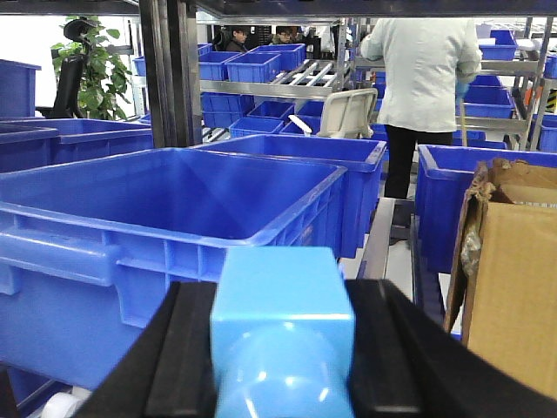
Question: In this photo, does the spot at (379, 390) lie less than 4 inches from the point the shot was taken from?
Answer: Yes.

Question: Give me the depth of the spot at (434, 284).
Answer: 26.5 inches.

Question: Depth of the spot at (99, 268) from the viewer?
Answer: 12.6 inches.

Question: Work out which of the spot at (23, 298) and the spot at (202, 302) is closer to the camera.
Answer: The spot at (202, 302).

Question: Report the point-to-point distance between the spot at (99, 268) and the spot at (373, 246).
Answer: 20.8 inches.

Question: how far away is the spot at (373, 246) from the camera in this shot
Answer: 29.7 inches.

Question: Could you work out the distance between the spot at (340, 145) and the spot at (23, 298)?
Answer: 34.1 inches.

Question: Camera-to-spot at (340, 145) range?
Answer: 44.2 inches.

